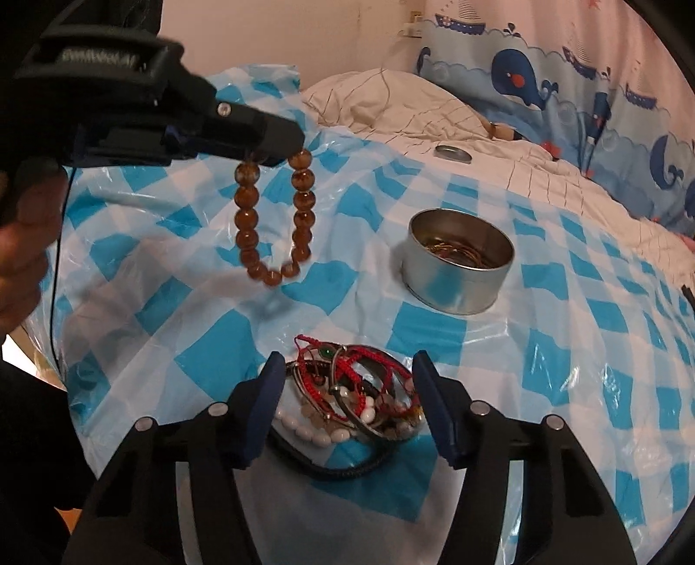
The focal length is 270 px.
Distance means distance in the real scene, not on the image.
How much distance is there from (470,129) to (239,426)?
99.8 centimetres

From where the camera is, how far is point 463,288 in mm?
189

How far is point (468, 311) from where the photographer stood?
0.667 feet

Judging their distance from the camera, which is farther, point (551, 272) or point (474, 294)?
point (551, 272)

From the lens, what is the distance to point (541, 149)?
64.5 cm

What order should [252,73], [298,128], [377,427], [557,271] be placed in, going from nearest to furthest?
[298,128] → [377,427] → [557,271] → [252,73]

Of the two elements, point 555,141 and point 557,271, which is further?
point 555,141

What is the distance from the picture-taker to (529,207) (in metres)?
0.379

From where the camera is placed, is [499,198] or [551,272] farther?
[499,198]

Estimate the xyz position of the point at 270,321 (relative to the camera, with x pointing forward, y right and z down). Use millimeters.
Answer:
(182, -55, 21)

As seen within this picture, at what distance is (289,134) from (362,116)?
71.0cm

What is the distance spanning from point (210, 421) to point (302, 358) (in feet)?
0.274

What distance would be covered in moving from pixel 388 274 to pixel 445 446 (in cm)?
17.9

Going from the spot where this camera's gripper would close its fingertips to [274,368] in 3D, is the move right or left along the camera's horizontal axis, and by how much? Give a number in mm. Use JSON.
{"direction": "left", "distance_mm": 30}

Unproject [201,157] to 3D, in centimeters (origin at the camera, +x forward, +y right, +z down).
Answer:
(29.7, -20.6, -18.6)

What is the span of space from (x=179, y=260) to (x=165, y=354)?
0.117 metres

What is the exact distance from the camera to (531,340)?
171 mm

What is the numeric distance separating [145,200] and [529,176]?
2.631 ft

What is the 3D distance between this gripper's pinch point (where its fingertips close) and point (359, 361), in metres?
0.032

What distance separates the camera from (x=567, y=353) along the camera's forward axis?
0.162m

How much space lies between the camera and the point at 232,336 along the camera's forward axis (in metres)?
0.152

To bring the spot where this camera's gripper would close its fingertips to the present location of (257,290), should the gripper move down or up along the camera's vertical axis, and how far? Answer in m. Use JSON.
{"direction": "up", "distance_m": 0.037}

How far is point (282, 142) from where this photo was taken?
96 mm

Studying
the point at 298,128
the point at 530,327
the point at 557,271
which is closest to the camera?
the point at 298,128

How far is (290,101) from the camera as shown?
0.439m

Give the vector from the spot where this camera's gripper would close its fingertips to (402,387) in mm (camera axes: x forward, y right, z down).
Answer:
(16, 30, 19)

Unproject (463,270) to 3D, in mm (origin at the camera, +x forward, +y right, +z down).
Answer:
(179, 81, -15)
